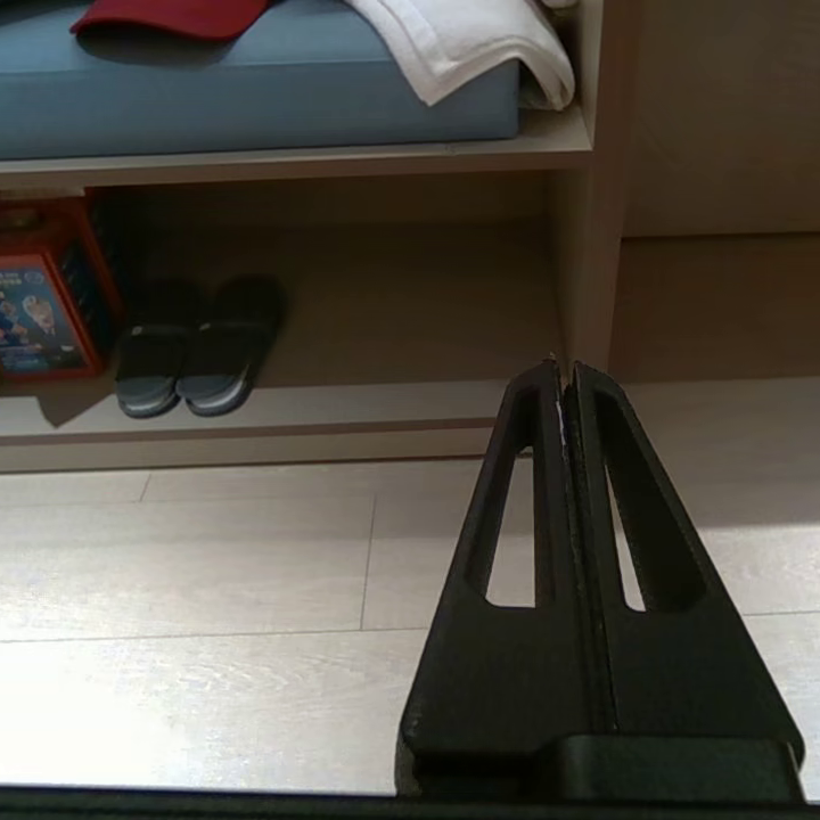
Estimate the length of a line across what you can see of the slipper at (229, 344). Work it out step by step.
Actual size ≈ 10.4 cm
Edge pixels: (197, 329), (263, 360)
Apparent size = sqrt((263 - 197)^2 + (360 - 329)^2) = 73 px
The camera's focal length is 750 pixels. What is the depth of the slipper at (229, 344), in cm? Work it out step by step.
Distance = focal length * actual size / apparent size = 750 * 10.4 / 73 = 106.8 cm
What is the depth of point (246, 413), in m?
0.969
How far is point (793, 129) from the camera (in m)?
1.227
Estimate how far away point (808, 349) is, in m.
1.140
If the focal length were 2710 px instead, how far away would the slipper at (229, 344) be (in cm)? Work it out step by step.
Distance = focal length * actual size / apparent size = 2710 * 10.4 / 73 = 386.1 cm
